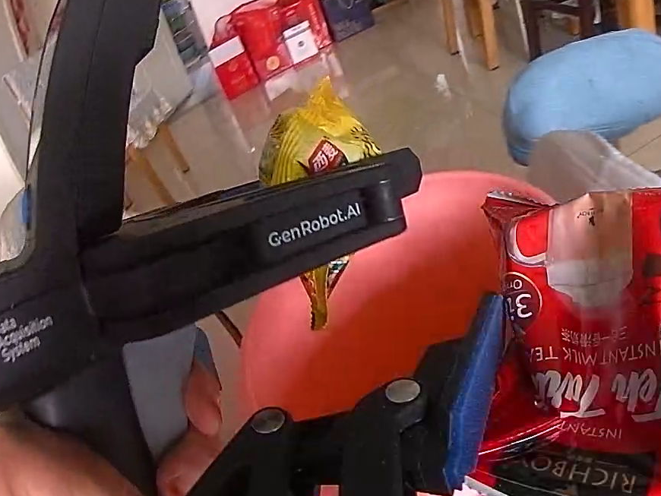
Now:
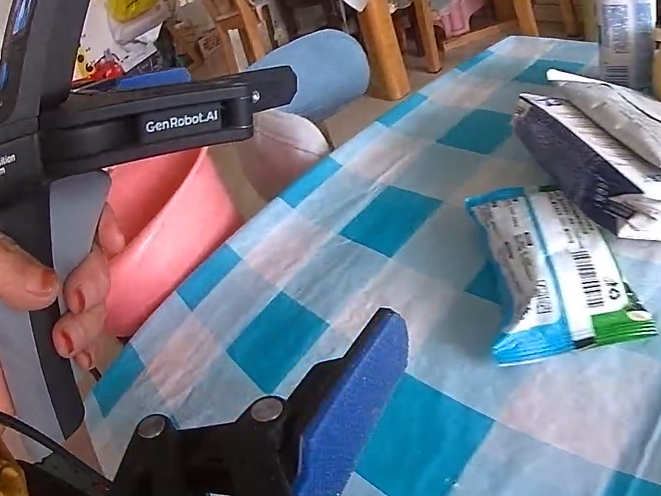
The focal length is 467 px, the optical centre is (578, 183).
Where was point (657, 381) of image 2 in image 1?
out of view
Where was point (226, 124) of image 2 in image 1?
moved
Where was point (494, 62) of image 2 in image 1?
out of view
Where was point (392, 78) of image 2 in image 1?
hidden
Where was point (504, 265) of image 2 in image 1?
out of view
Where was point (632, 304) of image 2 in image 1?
out of view
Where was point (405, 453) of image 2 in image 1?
out of view
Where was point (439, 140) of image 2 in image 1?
out of view
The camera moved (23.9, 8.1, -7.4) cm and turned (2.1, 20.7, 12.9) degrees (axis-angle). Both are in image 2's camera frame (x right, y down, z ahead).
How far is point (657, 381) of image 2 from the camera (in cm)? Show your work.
Same point in image 1: out of view, so can't triangulate
Estimated depth ≈ 19.3 cm
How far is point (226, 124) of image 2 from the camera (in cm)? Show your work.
Same point in image 1: it moved, so can't triangulate
Estimated depth ≈ 12.4 cm
